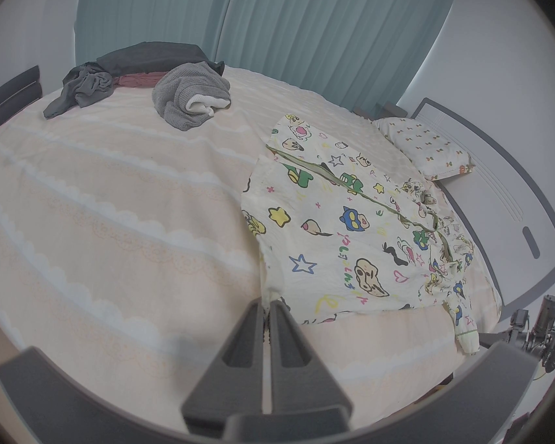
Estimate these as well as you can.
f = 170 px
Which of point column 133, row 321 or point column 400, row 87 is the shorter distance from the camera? point column 133, row 321
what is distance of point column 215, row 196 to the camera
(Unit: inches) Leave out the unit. 6.7
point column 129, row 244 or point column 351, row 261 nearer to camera point column 129, row 244
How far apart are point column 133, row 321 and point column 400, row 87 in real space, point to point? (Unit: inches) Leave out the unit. 83.7
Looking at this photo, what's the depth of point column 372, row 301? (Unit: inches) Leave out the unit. 5.5
